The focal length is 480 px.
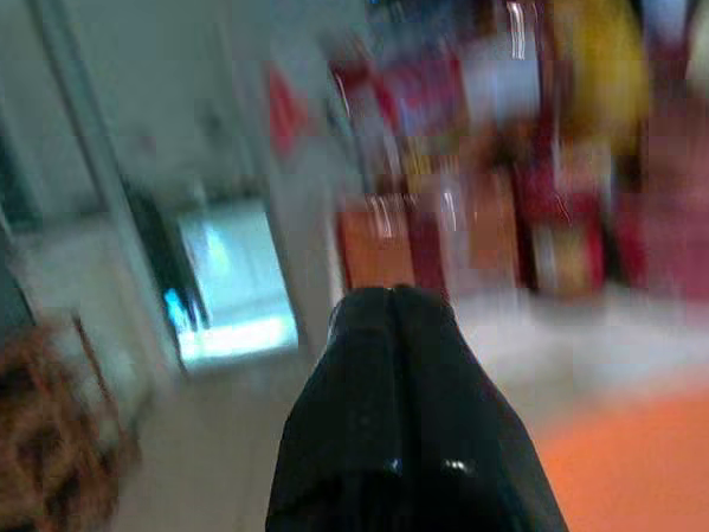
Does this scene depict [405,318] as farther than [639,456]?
No

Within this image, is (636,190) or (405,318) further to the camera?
(636,190)

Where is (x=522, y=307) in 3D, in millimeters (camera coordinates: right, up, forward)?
(149, -37, 427)

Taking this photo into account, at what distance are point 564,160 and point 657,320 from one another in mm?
162

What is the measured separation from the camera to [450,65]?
1.346ft

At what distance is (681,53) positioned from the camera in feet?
1.416

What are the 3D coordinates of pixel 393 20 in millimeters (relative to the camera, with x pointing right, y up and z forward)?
(38, 239, 469)

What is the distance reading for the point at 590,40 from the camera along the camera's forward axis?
1.382 feet

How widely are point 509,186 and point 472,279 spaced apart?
92mm

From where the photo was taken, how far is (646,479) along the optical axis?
0.209 meters

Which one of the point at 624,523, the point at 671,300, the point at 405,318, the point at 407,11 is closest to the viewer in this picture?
the point at 405,318

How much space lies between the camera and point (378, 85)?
421 mm

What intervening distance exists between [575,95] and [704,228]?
0.575ft

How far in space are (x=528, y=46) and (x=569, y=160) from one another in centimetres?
10.7

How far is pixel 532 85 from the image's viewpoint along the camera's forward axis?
0.407 meters

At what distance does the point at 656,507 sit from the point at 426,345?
19.0 cm

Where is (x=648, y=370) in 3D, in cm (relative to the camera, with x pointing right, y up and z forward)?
(18.3, -6.5, 30.0)

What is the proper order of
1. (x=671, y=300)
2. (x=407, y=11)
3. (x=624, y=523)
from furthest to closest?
1. (x=407, y=11)
2. (x=671, y=300)
3. (x=624, y=523)

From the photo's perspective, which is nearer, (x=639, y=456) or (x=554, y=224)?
(x=639, y=456)

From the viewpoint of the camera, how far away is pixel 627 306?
384 millimetres

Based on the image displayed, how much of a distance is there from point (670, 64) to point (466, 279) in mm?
263

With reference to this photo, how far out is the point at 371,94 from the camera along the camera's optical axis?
42.4cm

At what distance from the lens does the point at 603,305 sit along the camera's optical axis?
39.5 centimetres
